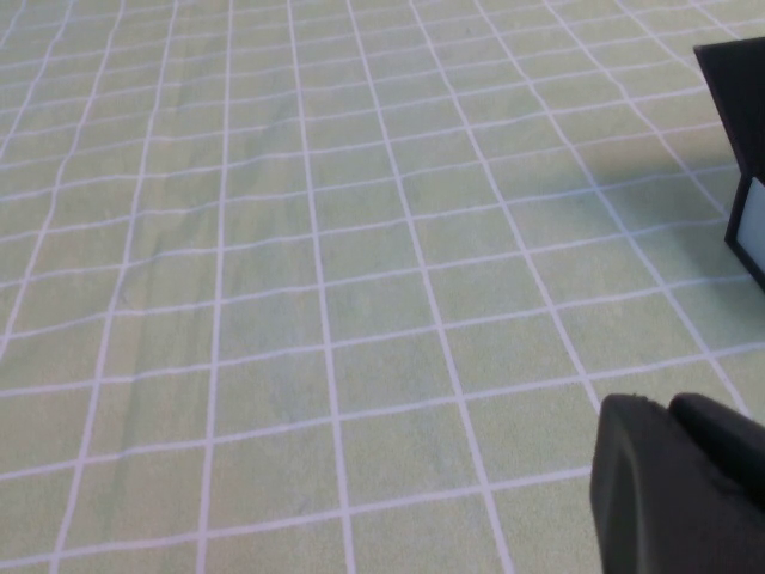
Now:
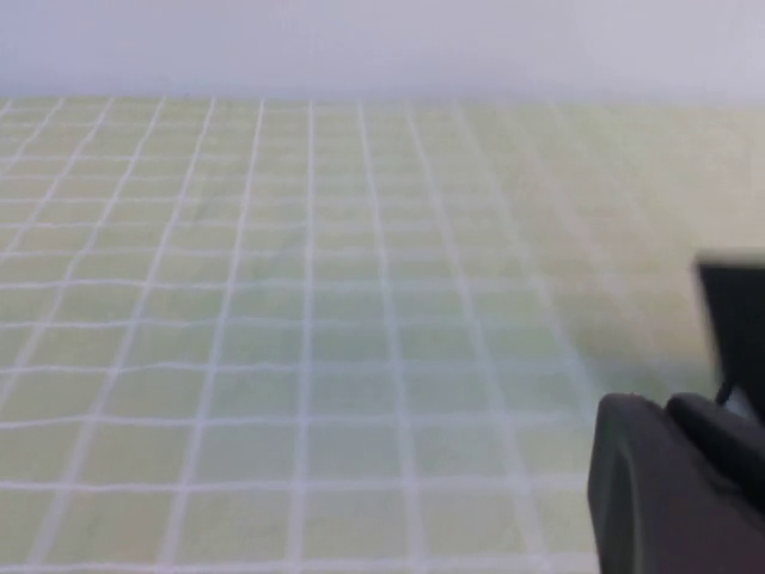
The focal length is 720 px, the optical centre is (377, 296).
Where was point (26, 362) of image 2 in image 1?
[33, 270]
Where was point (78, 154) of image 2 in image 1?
[49, 57]
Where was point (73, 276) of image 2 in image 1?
[65, 180]
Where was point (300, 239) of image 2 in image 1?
[291, 109]
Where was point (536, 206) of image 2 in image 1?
[537, 35]
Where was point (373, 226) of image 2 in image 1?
[366, 83]
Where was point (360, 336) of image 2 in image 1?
[366, 197]
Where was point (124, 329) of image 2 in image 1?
[125, 224]
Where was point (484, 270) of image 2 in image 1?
[488, 111]
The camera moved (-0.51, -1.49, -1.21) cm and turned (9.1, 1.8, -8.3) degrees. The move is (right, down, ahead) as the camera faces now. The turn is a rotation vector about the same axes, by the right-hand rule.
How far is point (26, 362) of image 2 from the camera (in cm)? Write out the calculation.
Match in image 1: (33, 270)
Lens distortion: small
With the camera's turn undone = (33, 270) rotated by (-9.1, -1.8, 8.3) degrees = (4, 333)
Parallax in y = 333 - 362 = -29 px
Pixels from centre = 333 - 296 = 37 px
Depth = (focal length × move down - pixels from centre × move ahead) / parallax = (720 × (-1.49) - 37 × (-1.21)) / (-29) = (-1072.8 - (-44.77)) / (-29) = -1028.03 / (-29) = 35.4 cm
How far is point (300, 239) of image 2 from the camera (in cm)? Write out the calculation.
Match in image 1: (291, 109)
Lens distortion: small
With the camera's turn undone = (291, 109) rotated by (-9.1, -1.8, 8.3) degrees = (290, 215)
Parallax in y = 215 - 239 = -24 px
Pixels from centre = 215 - 296 = -81 px
Depth = (focal length × move down - pixels from centre × move ahead) / parallax = (720 × (-1.49) - (-81) × (-1.21)) / (-24) = (-1072.8 - 98.01) / (-24) = -1170.81 / (-24) = 48.8 cm
